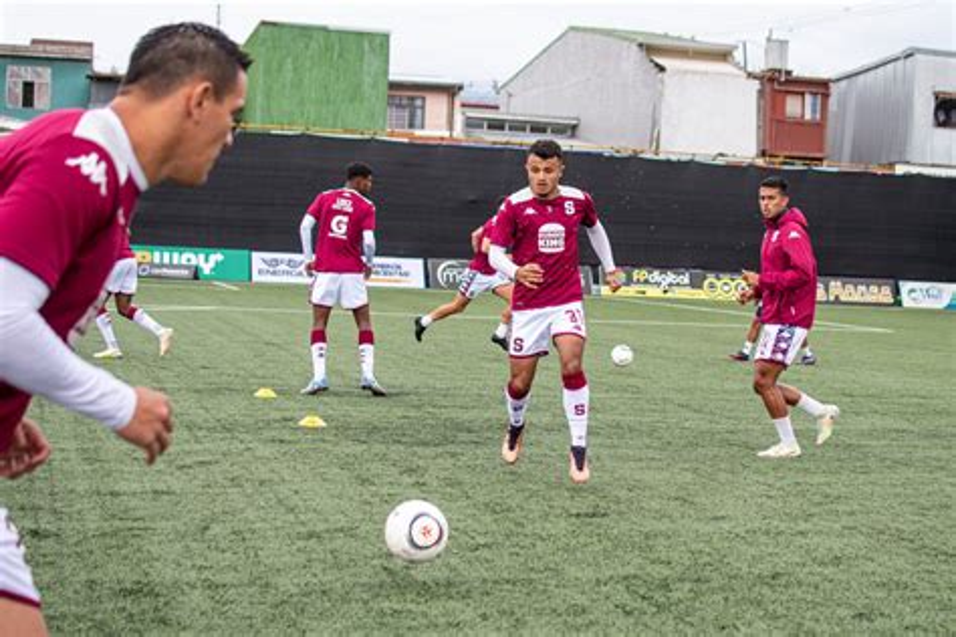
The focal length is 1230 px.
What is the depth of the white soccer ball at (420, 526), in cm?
527.7
